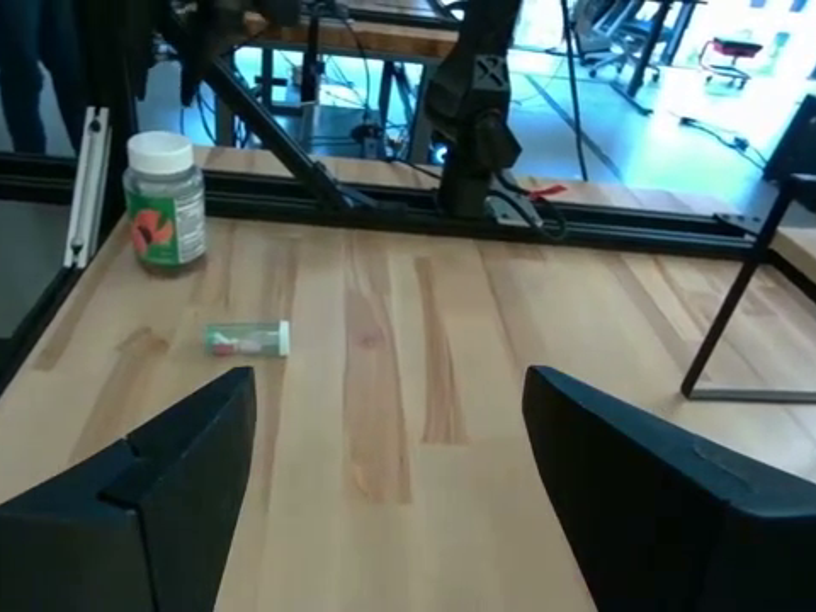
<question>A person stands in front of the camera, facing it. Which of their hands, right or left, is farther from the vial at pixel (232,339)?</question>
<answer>Left</answer>
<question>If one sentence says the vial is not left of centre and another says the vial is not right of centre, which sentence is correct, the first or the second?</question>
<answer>The second</answer>
